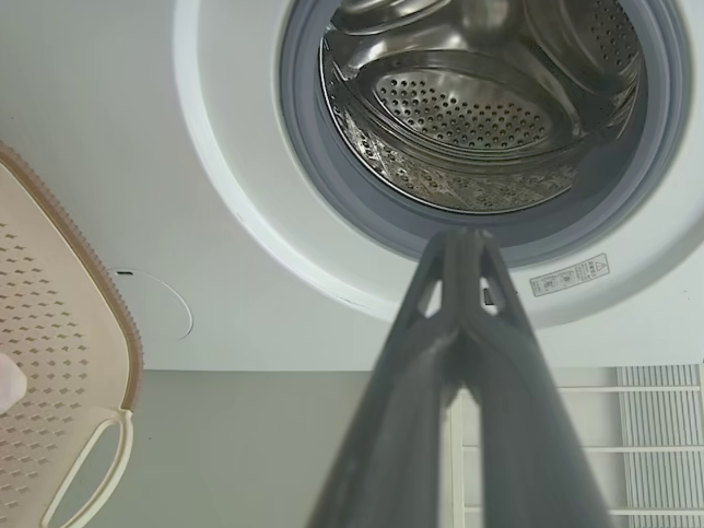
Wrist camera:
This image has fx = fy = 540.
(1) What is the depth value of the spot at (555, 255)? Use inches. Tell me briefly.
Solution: The estimated depth of the spot at (555, 255) from the camera is 20.1 in.
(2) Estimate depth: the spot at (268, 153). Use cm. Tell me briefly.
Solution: From the viewpoint of this photo, the spot at (268, 153) is 51.8 cm away.
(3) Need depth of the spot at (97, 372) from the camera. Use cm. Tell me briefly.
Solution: Seen from the camera, the spot at (97, 372) lies at a depth of 57.1 cm.
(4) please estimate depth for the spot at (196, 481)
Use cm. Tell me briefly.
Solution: From where the picture was taken, the spot at (196, 481) is about 91.2 cm away.
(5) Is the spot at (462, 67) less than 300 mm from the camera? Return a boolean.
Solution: False
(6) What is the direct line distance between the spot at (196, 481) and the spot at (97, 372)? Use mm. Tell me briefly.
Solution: Measured in 3D, the distance from the spot at (196, 481) to the spot at (97, 372) is 410 mm.
